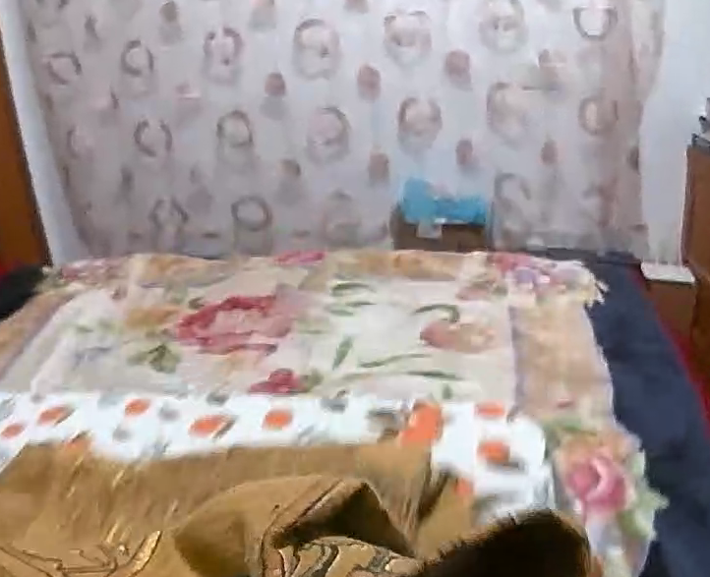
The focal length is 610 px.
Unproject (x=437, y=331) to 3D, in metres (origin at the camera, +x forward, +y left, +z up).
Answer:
(1.148, -0.156, -0.079)

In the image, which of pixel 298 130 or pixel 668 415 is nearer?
pixel 668 415

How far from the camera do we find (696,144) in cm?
188.8

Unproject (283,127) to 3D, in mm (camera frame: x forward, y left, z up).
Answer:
(2123, 240, 588)

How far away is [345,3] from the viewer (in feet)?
6.360

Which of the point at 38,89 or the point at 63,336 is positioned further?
the point at 38,89

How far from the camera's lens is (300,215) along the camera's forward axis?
224.1 cm

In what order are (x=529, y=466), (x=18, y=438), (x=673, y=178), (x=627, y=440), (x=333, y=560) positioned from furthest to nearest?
(x=673, y=178) > (x=627, y=440) > (x=18, y=438) > (x=529, y=466) > (x=333, y=560)

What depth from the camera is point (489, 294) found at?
128.3 centimetres

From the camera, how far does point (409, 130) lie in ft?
6.827

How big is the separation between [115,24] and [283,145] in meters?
0.806

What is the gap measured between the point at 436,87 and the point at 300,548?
2075 mm

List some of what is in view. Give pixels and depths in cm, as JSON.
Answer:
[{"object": "patterned curtain", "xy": [348, 50], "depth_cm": 200.1}, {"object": "orange-print sheet", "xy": [199, 415], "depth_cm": 41.8}, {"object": "floral blanket", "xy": [298, 327], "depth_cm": 120.1}, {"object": "navy cover", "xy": [680, 494], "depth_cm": 67.1}]

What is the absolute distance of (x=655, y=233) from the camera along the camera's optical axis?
6.752ft

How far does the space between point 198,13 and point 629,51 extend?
4.839ft

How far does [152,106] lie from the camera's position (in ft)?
7.001

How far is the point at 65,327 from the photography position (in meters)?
1.214

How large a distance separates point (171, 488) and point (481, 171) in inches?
76.22
